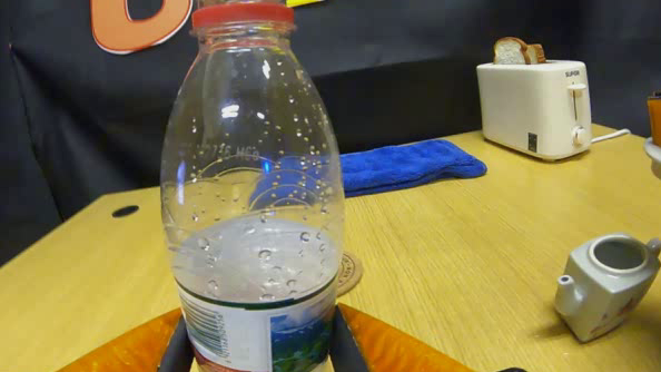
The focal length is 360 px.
Distance (the spot at [29, 254], the wooden table at [479, 261]) (mm):
584
camera range gap the spot at [554, 138] over the spot at [400, 242] (mm):
89
depth difference (the spot at [29, 254] farther than the wooden table at [479, 261]) (mm):
98
